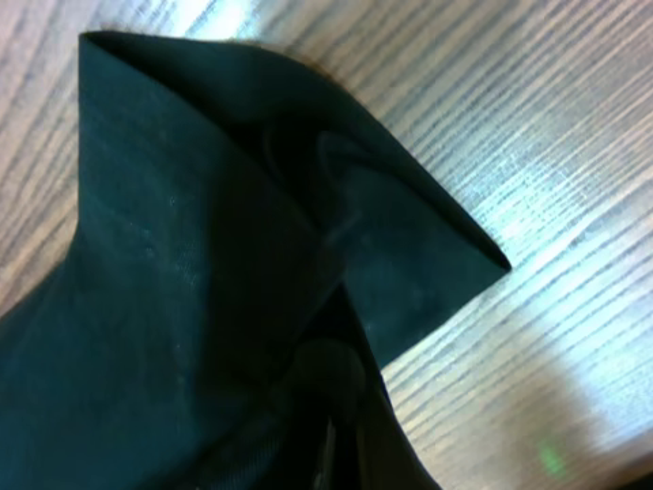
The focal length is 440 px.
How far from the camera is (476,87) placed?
155mm

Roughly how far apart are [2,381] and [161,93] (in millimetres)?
166

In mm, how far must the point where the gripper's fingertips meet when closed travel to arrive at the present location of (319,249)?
87

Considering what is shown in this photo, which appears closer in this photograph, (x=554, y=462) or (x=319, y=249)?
(x=319, y=249)

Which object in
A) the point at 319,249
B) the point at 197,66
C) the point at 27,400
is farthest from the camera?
the point at 27,400

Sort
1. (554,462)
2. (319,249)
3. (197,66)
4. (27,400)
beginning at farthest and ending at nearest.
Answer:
(554,462), (27,400), (319,249), (197,66)

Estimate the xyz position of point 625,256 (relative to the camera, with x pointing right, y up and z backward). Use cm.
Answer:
(13.4, -0.5, -19.2)

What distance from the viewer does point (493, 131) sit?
0.537 feet

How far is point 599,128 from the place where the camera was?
6.38 inches

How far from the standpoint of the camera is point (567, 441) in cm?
26.0

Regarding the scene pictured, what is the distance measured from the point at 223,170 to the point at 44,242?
0.295 ft

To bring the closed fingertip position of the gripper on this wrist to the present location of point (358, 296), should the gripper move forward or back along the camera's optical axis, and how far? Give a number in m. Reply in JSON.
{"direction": "forward", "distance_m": 0.096}

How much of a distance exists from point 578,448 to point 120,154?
297 mm

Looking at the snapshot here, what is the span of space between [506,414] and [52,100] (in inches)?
10.39

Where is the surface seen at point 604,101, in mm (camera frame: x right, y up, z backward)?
(103, 53, -157)

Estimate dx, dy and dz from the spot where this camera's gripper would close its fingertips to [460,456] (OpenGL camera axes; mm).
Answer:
(79, -95, -172)

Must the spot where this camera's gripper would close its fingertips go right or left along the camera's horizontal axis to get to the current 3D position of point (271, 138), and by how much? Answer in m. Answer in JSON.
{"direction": "left", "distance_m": 0.023}

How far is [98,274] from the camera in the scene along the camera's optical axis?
186 millimetres

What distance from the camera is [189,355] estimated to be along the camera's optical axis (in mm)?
195

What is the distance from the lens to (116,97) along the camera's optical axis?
155 mm

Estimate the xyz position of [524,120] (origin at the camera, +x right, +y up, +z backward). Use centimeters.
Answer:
(7.4, 4.7, -16.1)

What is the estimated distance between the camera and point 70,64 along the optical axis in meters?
0.15

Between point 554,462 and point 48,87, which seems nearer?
point 48,87

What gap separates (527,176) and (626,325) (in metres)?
0.10

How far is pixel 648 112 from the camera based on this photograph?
0.16 m

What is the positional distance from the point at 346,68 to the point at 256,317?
10.3 cm
